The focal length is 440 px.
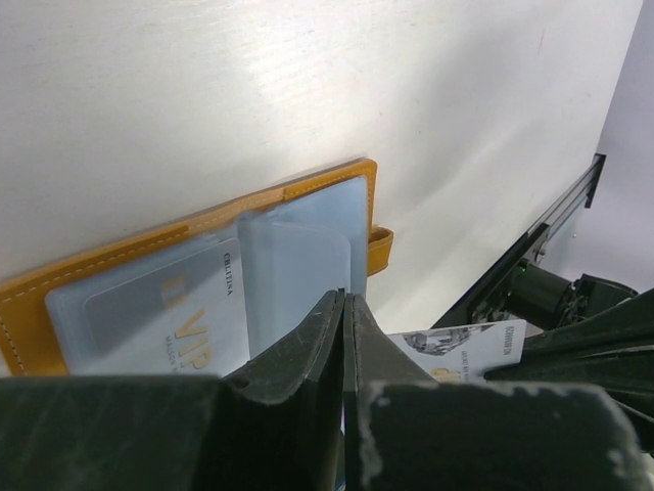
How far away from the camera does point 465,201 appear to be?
1.076 ft

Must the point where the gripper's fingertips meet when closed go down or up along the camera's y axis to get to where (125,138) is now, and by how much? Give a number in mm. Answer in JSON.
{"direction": "up", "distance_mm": 49}

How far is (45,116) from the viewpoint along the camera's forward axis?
11.5 centimetres

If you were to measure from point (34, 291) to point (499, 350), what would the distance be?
0.15 metres

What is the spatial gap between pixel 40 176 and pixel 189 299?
61 millimetres

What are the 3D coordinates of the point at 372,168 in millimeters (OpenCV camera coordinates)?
(23, -38, 219)

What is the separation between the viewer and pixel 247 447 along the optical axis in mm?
44

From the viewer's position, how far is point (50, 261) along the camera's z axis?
0.13 meters

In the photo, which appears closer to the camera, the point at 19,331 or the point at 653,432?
the point at 19,331

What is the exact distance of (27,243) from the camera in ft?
0.40

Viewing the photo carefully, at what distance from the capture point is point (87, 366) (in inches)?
5.61

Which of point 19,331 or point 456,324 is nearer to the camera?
point 19,331

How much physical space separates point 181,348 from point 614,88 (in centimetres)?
61.8

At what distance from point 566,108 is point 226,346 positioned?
41.4cm

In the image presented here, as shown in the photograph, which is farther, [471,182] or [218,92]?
[471,182]

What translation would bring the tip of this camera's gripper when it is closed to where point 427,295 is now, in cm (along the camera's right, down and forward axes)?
(7.2, 2.0, 19.2)

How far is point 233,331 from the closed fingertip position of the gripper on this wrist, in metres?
0.06

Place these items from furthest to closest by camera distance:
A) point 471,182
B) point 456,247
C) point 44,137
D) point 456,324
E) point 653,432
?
point 456,324 > point 456,247 > point 471,182 > point 653,432 > point 44,137

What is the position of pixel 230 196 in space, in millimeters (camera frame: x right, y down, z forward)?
(-35, -18, 166)

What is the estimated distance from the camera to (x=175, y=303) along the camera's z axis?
158mm

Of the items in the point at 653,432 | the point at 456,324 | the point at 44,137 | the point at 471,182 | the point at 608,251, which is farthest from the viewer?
the point at 608,251

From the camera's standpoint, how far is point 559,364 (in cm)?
16.6

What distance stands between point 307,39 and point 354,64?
0.098ft

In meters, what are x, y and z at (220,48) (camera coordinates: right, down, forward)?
(-0.033, -0.061, 0.141)

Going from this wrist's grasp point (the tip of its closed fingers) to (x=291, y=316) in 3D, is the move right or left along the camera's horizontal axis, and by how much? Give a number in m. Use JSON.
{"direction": "left", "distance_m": 0.023}

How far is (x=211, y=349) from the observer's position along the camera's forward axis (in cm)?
17.8

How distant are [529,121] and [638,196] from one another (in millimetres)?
405
